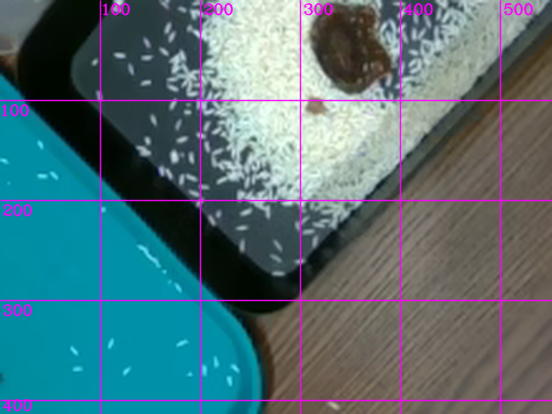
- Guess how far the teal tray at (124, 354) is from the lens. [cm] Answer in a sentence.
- The teal tray at (124, 354) lies at roughly 45.2 centimetres from the camera.
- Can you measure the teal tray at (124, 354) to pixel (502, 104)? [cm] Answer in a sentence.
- A string stretched from the teal tray at (124, 354) to pixel (502, 104) would measure 23.5 centimetres.
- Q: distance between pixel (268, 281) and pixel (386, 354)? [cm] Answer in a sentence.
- distance from pixel (268, 281) to pixel (386, 354) is roughly 6.7 centimetres
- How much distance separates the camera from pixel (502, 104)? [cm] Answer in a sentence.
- The distance between the lens and pixel (502, 104) is 39.0 centimetres.
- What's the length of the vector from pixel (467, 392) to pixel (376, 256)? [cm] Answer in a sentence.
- The Euclidean distance from pixel (467, 392) to pixel (376, 256) measures 7.6 centimetres.
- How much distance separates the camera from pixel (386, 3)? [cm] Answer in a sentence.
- Pixel (386, 3) lies at roughly 39.5 centimetres from the camera.
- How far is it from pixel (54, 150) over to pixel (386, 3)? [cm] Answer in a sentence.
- Measured in 3D, the distance from pixel (54, 150) to pixel (386, 3) is 19.6 centimetres.
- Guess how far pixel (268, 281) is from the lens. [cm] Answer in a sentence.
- Seen from the camera, pixel (268, 281) lies at a depth of 42.8 centimetres.
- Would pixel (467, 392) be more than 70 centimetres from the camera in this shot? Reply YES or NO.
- NO.
